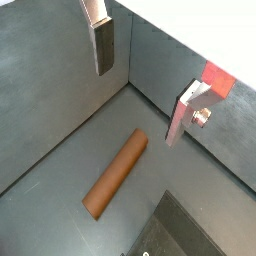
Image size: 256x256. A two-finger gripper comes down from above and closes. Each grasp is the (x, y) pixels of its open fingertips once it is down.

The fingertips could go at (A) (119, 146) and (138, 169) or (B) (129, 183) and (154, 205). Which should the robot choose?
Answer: A

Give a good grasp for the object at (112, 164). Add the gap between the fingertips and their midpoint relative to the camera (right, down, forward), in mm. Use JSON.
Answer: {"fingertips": [[108, 160], [129, 183]], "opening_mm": 55, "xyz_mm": [-12, 60, 298]}

